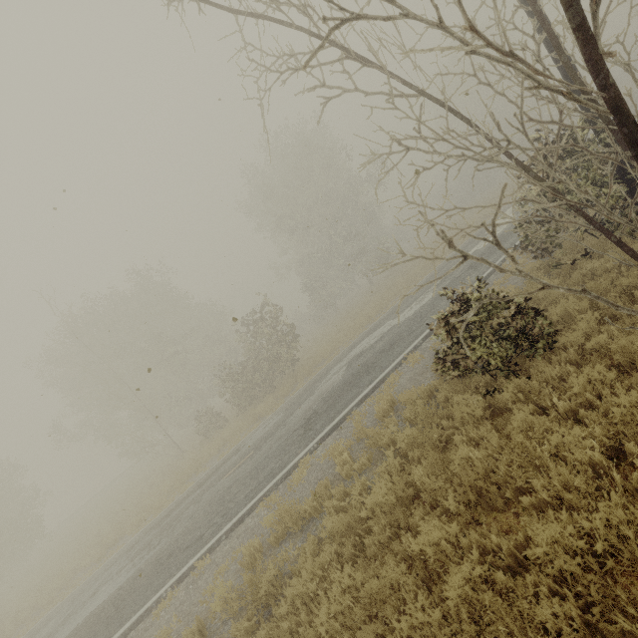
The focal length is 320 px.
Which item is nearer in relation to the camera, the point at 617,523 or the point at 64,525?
the point at 617,523

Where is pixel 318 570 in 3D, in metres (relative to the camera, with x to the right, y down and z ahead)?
(-0.01, 3.84, 4.87)

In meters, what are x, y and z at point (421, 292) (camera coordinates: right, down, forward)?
(5.39, -1.39, 16.81)

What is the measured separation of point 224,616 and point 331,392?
754 centimetres

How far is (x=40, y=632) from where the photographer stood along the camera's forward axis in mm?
11234

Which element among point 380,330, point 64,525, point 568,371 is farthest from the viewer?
point 64,525

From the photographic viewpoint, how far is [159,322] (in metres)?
29.1

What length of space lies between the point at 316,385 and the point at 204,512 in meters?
6.60

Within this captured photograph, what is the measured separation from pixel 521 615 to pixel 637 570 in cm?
114

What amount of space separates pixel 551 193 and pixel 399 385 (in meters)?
6.29

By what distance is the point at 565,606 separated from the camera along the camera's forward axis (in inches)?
111

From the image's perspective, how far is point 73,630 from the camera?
9.40m

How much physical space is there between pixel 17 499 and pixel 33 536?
390 centimetres

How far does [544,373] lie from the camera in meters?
5.71

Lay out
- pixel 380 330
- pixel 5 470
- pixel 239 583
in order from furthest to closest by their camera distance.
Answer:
pixel 5 470 > pixel 380 330 > pixel 239 583

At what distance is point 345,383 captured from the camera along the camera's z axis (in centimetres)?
1227

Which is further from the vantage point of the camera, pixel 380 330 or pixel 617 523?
pixel 380 330

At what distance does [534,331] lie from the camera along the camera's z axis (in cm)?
589

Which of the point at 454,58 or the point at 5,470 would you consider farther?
the point at 454,58

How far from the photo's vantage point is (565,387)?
533cm

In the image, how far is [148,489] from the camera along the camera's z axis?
22.2 m

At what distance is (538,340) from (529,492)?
3024 millimetres
